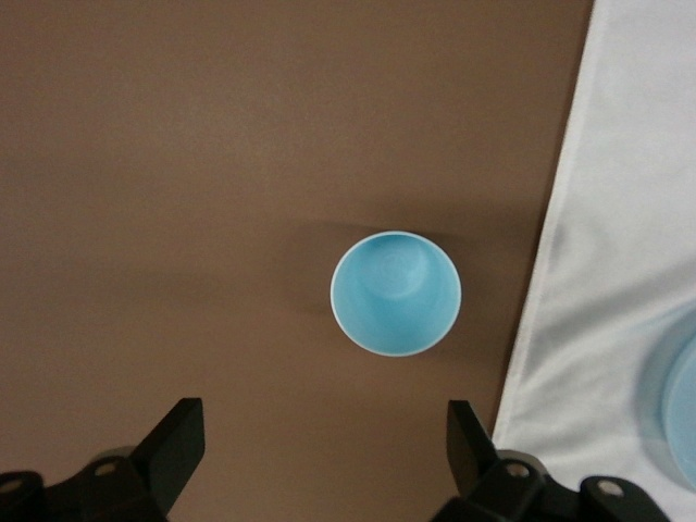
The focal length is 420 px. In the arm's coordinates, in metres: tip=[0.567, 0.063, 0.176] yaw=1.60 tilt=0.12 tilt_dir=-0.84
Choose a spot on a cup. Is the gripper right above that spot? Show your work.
Cup: pixel (395, 283)
Going straight down, the gripper lands at: (349, 341)
Gap right in the image ≈ 0.029 m
Gap up in the image ≈ 0.018 m
Image right, in the arm's axes = (cos(yaw), sin(yaw)) = (cos(1.60), sin(1.60)) = (-0.029, 1.000)
Image up, in the arm's axes = (-sin(yaw), cos(yaw)) = (-1.000, -0.029)
Move = gap right × image right + gap up × image up = 0.029 × (-0.029, 1.000) + 0.018 × (-1.000, -0.029) = (-0.019, 0.028) m
Goal = tip + move = (0.567, 0.063) + (-0.019, 0.028) = (0.548, 0.091) m
Distance to move = √((-0.019)² + 0.028²) = 0.034 m
Lined up (within 0.02 m)? 0.034 ≥ 0.02, so no
